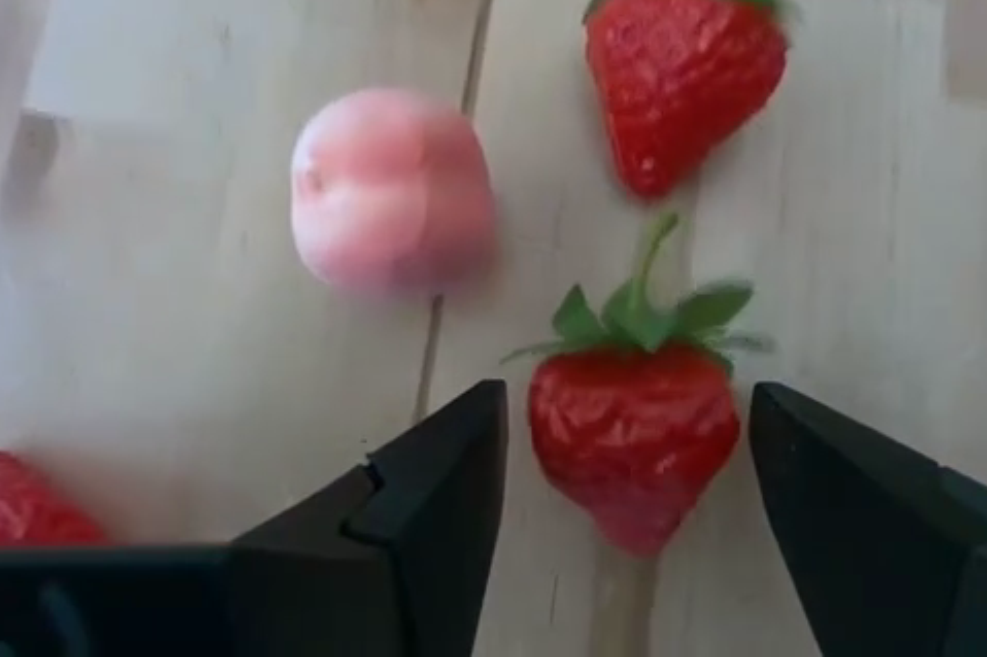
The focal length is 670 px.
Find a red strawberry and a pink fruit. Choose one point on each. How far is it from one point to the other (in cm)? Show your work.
Red strawberry: pixel (631, 437), depth ≈ 8.8 cm
Pink fruit: pixel (394, 192), depth ≈ 10.0 cm
Gap in the image plane ≈ 4.8 cm
Depth gap = 10.0 - 8.8 = 1.2 cm
Total distance = √(gap in the image plane² + depth gap²) = √(4.8² + 1.2²) = 4.9 cm
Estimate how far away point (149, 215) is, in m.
0.125
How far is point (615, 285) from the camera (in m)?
0.121
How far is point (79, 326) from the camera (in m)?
0.122
